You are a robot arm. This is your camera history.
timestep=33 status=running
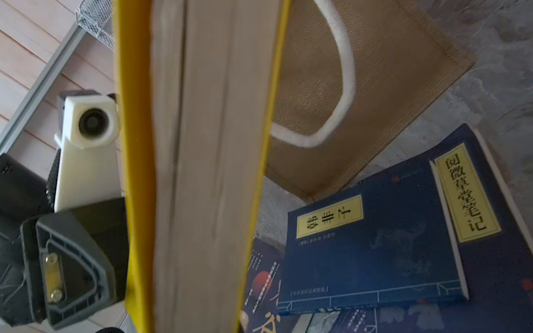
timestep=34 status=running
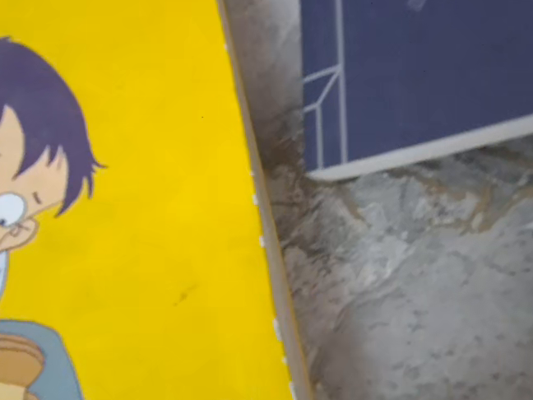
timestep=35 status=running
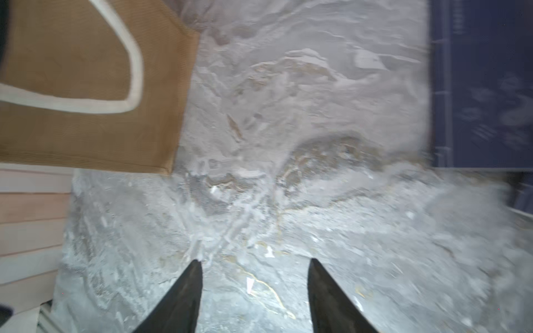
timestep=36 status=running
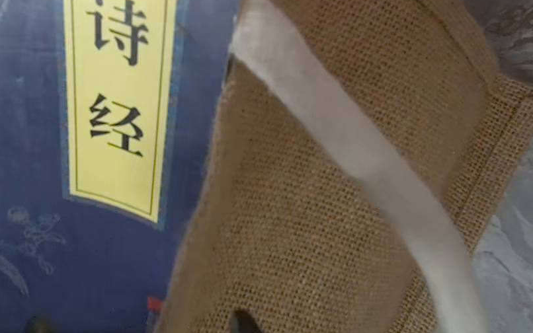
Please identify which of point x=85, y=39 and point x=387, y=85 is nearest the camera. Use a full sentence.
When point x=85, y=39 and point x=387, y=85 are compared by distance to the camera, the closer is point x=85, y=39.

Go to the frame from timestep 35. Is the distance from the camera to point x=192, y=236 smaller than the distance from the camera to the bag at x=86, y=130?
no

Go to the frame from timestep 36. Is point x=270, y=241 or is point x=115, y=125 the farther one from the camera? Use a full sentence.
Checking point x=270, y=241 against point x=115, y=125, the farther from the camera turns out to be point x=270, y=241.

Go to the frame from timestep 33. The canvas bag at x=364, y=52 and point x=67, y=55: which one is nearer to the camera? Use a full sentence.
Weighing the canvas bag at x=364, y=52 against point x=67, y=55 for camera distance, the nearer is the canvas bag at x=364, y=52.

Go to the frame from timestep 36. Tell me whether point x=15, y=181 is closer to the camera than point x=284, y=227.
yes

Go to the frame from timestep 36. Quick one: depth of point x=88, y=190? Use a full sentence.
Seen from the camera, point x=88, y=190 lies at a depth of 129mm.

